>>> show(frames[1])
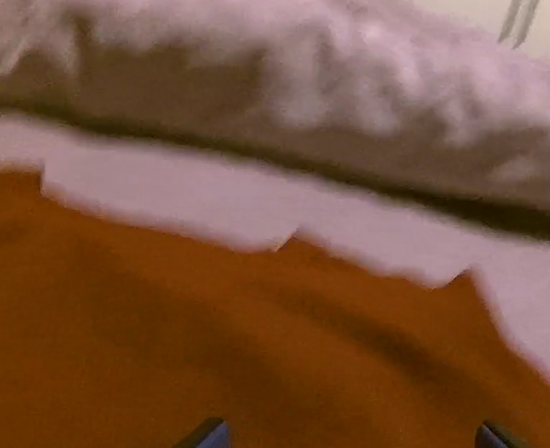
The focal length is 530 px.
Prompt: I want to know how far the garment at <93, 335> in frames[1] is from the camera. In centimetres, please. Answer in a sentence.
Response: It's 21.6 centimeters away.

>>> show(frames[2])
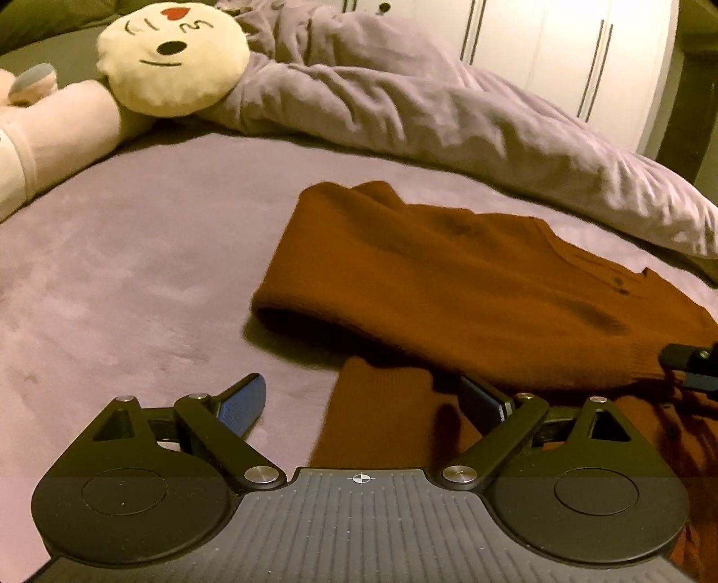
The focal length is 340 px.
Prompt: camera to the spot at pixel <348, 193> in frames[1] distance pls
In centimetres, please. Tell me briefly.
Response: Maybe 41.6 centimeters.

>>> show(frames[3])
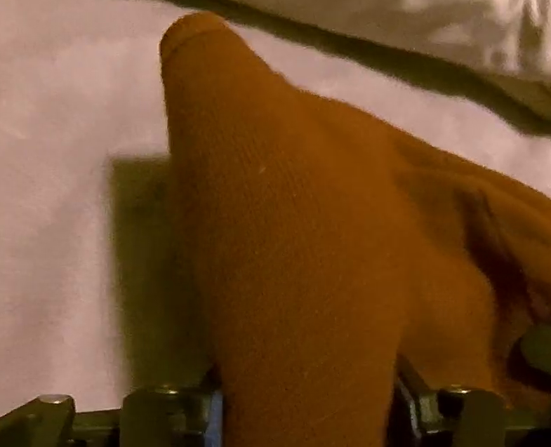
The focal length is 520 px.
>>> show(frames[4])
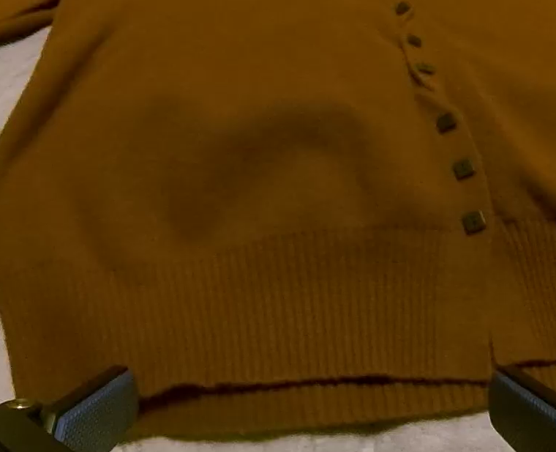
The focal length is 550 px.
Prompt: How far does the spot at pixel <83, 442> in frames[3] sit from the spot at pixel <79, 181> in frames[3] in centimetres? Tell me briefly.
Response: 16.1 centimeters or so.

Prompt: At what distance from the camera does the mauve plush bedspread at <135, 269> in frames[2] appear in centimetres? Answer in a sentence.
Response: It's 20.7 centimeters away.

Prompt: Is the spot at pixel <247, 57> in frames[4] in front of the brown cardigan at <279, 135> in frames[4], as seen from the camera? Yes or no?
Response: No.

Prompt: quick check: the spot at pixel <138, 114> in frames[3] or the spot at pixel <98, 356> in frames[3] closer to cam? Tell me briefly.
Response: The spot at pixel <98, 356> in frames[3].

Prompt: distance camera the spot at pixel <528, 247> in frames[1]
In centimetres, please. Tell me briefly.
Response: Around 39.0 centimeters.

